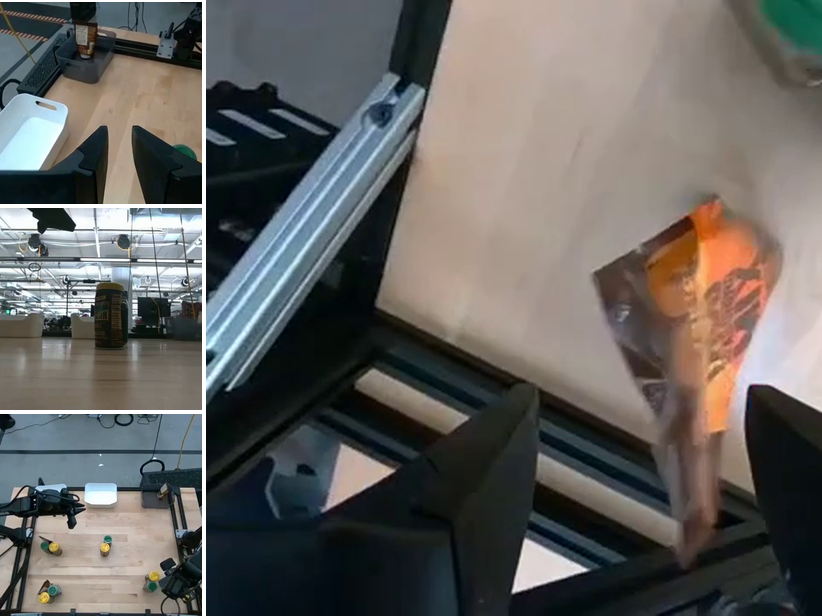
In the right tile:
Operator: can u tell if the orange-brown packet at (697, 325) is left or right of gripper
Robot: Right.
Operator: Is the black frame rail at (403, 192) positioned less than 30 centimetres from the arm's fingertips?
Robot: Yes.
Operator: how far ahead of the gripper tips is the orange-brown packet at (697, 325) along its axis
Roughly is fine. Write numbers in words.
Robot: Two centimetres.
